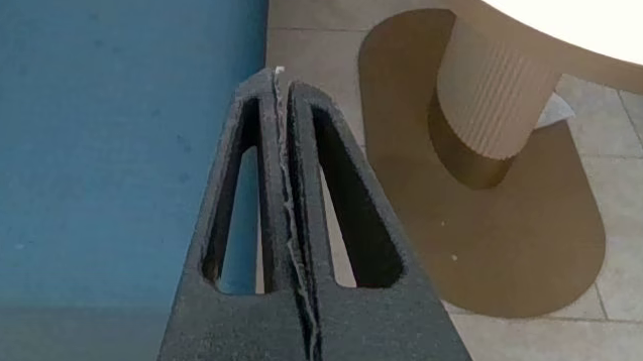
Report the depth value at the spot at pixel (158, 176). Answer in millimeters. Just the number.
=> 605
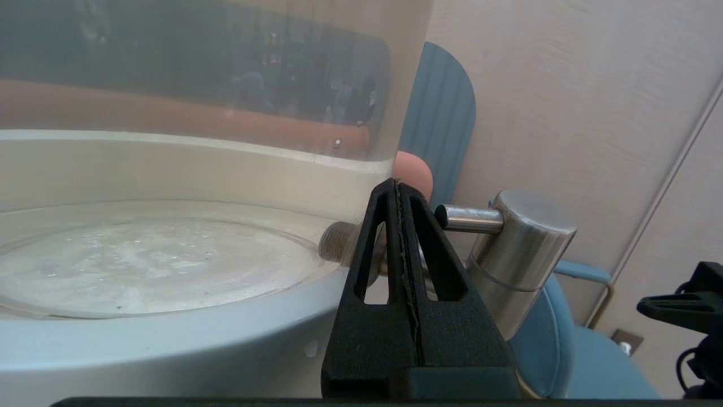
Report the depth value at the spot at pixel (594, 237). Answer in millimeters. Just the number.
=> 1055
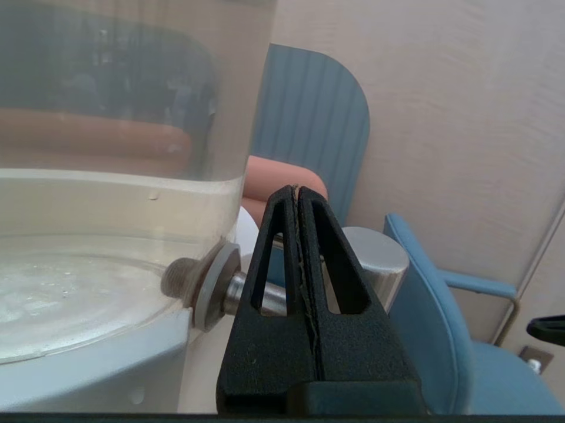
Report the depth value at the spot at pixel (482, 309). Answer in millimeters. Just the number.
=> 1165
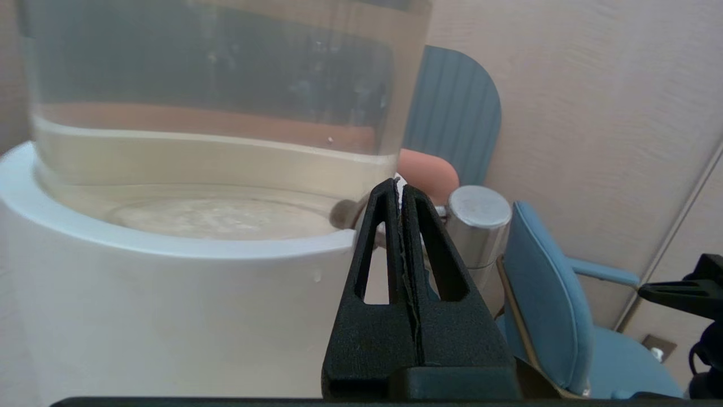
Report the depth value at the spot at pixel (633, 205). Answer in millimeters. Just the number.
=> 1019
